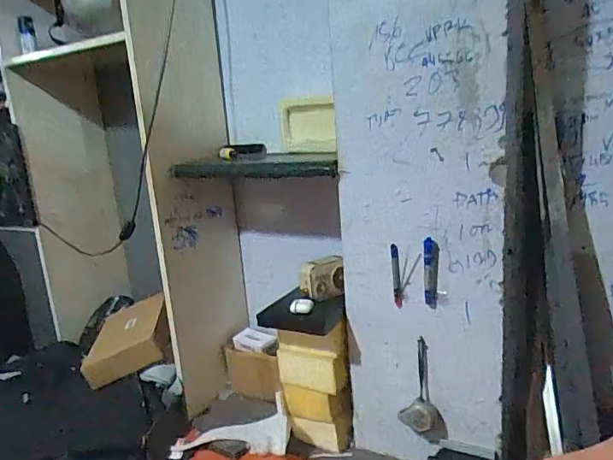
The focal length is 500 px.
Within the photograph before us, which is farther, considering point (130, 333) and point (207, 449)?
point (130, 333)

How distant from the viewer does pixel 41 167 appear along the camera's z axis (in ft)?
4.966

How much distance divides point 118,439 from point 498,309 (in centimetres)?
86.3

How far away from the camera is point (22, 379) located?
50.28 inches

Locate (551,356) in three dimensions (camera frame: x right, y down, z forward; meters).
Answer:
(0.501, 0.260, 1.014)

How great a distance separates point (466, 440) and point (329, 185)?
0.627 meters

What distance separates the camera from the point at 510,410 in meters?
1.008

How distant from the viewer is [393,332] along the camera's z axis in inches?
39.62

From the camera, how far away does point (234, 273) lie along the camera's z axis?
1364 mm

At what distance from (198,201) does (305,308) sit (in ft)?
1.390

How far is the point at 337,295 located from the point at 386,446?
0.342 meters

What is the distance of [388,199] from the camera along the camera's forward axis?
973 millimetres

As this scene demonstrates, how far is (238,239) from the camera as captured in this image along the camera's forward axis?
1.340m

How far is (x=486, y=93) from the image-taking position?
3.512 feet

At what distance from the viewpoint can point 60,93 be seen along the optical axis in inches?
54.05

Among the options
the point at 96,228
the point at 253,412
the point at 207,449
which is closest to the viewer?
the point at 207,449

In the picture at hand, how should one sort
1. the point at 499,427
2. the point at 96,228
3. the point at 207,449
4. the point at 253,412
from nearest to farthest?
the point at 499,427 → the point at 207,449 → the point at 253,412 → the point at 96,228

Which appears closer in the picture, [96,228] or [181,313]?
[181,313]

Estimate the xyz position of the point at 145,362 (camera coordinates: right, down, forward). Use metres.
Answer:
(-0.403, 0.333, 1.242)

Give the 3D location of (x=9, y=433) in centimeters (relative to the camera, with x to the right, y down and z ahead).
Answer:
(-64.9, 44.4, 108.4)

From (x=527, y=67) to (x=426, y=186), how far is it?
1.800 feet

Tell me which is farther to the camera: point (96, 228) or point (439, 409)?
point (96, 228)

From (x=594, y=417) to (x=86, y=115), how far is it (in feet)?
4.855
